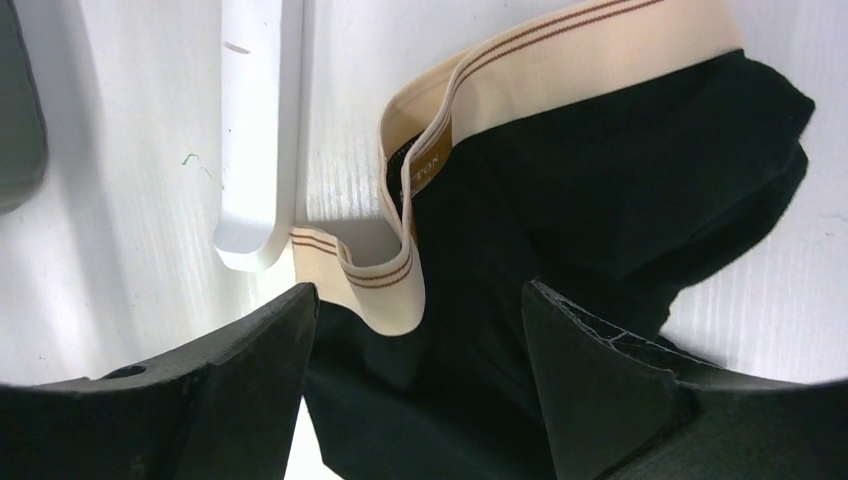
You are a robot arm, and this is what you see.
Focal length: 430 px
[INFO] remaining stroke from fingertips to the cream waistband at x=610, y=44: 89 millimeters
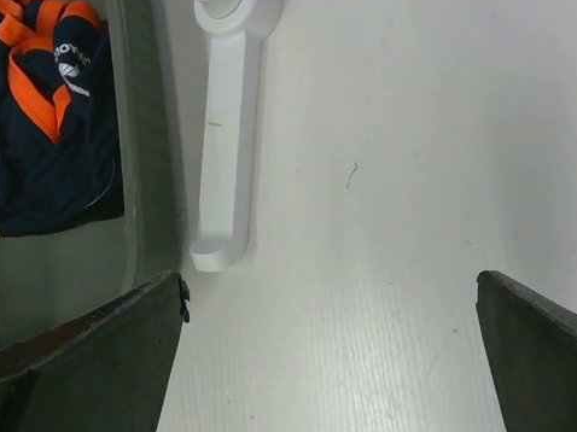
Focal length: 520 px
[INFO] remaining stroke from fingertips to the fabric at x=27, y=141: 208 millimeters
